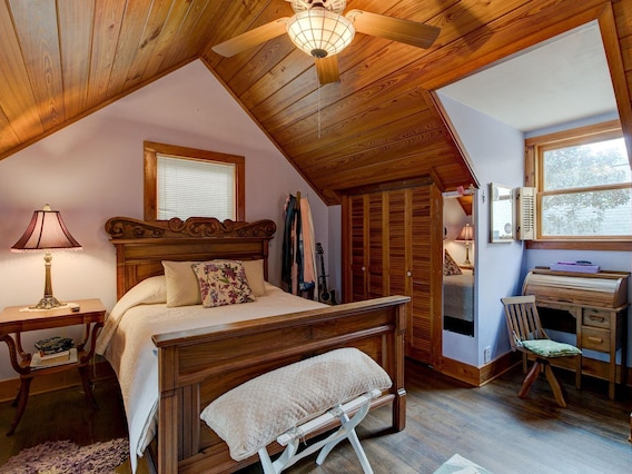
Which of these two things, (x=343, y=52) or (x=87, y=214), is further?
(x=87, y=214)

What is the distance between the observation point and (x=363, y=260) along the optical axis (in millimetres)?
3982

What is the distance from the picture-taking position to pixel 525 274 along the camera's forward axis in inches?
136

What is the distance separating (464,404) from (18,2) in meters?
3.34

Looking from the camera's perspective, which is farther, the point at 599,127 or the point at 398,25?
the point at 599,127

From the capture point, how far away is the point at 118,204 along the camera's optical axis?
3.08 meters

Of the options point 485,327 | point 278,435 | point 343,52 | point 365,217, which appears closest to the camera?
point 278,435

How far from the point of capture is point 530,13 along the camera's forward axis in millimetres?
1619

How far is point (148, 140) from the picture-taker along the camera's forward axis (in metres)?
3.21

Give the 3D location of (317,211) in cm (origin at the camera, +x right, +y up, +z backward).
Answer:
(3, 34, -445)

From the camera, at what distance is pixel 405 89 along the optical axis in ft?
7.89

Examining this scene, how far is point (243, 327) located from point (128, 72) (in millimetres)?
2343

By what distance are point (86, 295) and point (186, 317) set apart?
3.91 ft

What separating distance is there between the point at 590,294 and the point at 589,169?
123 centimetres

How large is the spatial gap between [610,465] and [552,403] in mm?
710

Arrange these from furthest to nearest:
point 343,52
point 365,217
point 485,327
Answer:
point 365,217 → point 485,327 → point 343,52

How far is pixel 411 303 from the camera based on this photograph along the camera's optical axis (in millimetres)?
3454

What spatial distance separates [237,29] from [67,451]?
121 inches

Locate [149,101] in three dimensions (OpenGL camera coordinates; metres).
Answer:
(-1.59, 1.30, -3.21)

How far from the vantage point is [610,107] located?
2.80 metres

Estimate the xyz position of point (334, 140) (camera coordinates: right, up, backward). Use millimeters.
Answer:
(193, 986, -3359)

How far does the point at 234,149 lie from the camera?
12.1 ft

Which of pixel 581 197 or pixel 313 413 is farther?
pixel 581 197
